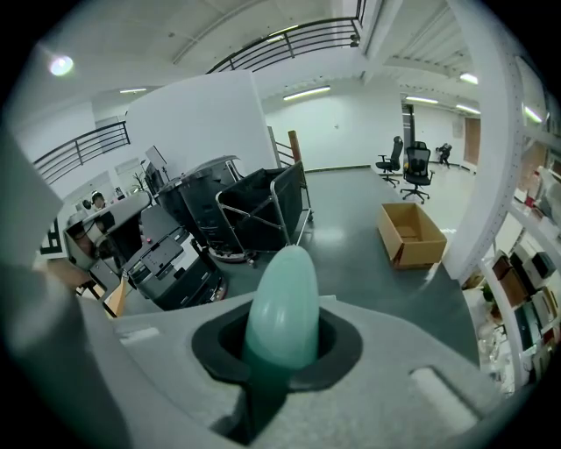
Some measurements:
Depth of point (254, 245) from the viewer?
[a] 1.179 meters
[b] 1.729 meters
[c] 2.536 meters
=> a
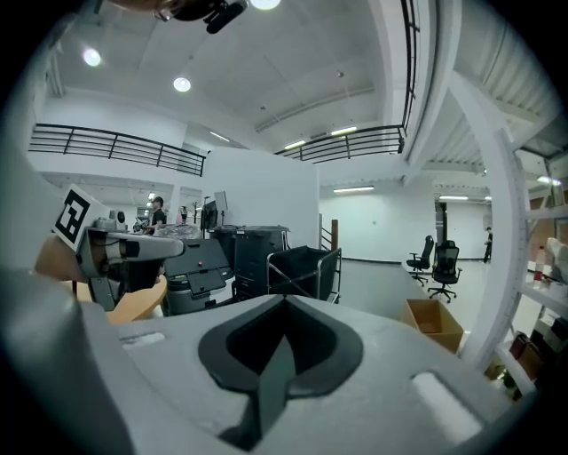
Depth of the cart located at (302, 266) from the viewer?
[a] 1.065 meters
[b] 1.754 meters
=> a
